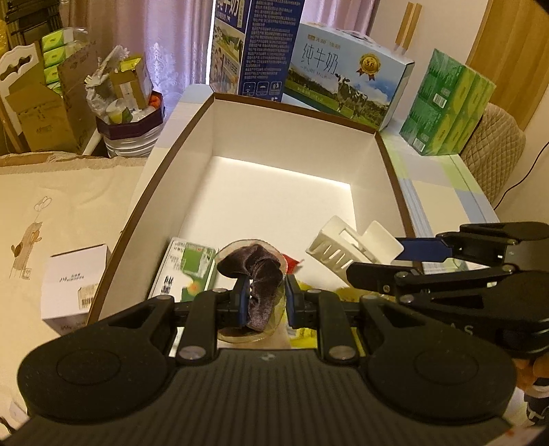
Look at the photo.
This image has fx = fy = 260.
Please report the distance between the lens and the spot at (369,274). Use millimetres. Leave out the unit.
155
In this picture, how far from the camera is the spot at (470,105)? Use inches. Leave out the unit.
18.0
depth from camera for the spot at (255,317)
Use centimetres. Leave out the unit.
13.4
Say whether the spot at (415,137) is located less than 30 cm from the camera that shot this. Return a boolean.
False
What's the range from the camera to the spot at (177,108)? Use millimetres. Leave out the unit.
495
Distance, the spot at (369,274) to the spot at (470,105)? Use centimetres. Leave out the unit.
63.5
